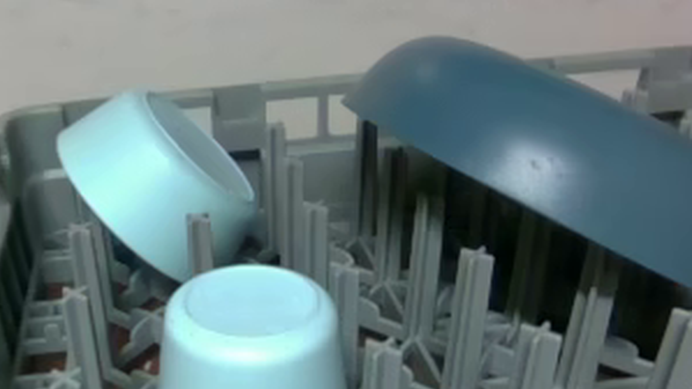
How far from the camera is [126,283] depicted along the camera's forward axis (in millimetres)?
414

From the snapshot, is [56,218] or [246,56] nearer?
[56,218]

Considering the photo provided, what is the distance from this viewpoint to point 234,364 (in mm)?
220

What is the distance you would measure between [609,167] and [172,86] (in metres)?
0.383

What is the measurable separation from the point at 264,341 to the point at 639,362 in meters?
0.210

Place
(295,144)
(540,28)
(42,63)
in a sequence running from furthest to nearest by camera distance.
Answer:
(540,28), (42,63), (295,144)

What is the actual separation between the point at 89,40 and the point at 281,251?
0.238 m

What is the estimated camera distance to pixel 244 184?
1.343 feet

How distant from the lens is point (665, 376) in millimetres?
293

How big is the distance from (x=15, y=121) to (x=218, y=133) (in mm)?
127

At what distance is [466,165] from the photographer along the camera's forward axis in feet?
0.984

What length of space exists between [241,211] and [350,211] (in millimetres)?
126

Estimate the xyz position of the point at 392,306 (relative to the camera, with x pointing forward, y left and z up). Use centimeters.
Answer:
(41.1, -2.3, -6.0)

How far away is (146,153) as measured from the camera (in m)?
0.356

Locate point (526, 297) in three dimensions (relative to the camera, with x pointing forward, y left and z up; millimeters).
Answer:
(388, -85, -51)

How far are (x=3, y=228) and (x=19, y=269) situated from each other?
1.21 inches

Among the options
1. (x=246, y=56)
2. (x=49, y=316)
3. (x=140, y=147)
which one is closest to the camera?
(x=140, y=147)

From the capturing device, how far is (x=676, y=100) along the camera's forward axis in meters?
0.547

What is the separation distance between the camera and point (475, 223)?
1.343 ft

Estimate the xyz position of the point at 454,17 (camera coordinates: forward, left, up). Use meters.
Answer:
(0.643, -0.081, 0.138)

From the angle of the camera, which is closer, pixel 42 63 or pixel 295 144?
pixel 295 144

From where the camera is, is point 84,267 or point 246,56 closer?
point 84,267

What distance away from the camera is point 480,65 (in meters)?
0.320
